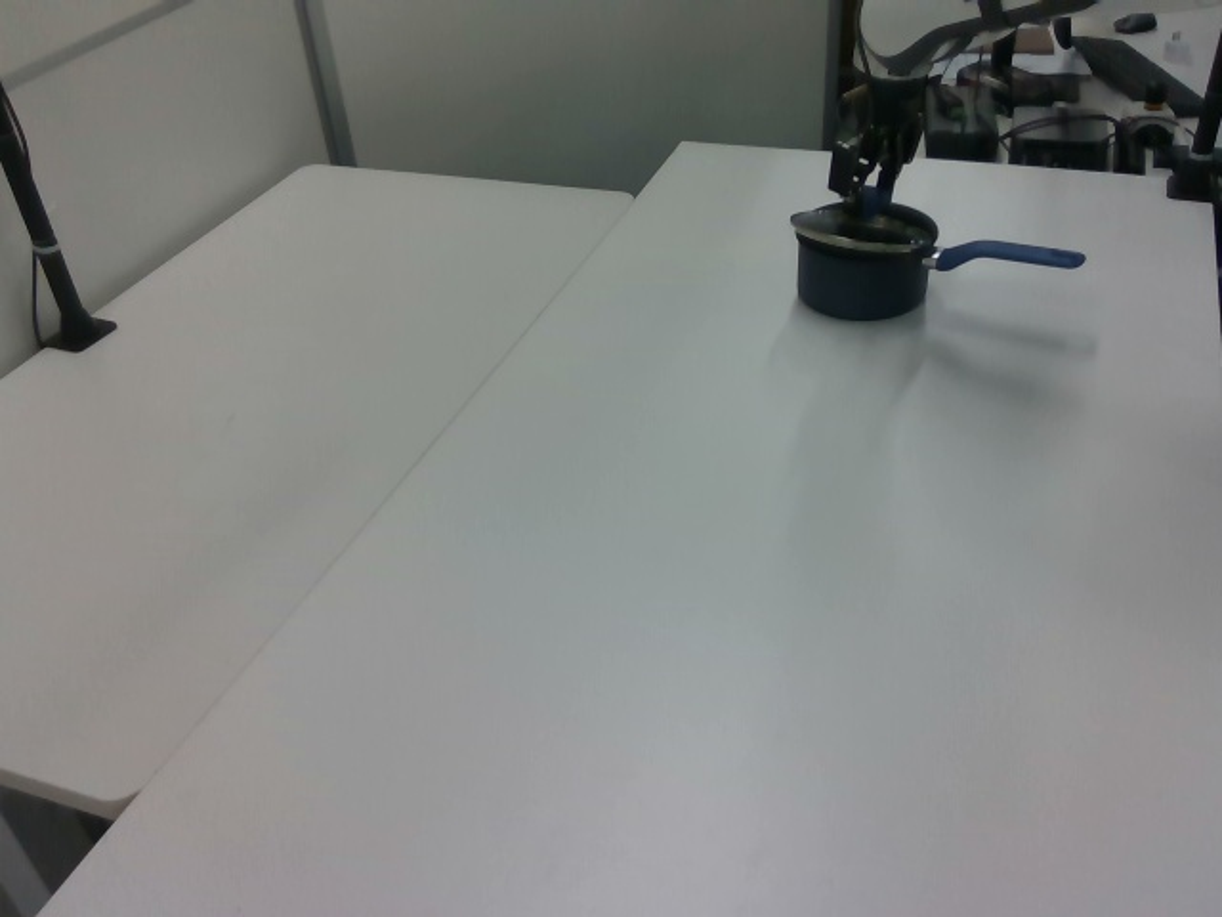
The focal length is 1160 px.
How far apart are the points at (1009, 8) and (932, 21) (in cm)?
7.7
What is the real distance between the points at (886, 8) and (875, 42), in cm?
3.5
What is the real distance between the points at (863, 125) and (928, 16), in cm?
23.6
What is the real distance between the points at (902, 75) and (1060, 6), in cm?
27.5
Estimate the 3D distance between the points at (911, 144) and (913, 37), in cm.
29.6
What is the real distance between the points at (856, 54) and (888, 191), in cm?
19.3
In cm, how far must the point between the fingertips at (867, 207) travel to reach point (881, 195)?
2.9
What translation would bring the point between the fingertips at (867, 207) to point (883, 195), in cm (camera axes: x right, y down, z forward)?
2.1, -1.7, 1.2
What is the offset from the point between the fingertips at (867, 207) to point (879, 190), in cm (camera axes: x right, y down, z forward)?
1.7, -2.4, 1.2
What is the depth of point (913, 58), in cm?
111.6
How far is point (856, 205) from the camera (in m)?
1.374
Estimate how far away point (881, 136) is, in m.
1.329
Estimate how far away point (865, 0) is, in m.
1.123
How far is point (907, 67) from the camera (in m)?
1.130
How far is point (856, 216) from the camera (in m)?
1.382
